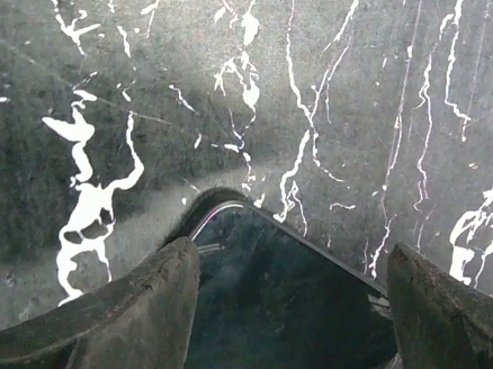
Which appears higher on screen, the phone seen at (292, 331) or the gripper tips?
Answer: the gripper tips
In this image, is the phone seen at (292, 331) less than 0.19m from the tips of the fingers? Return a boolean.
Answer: true
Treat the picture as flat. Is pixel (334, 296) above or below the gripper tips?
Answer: below
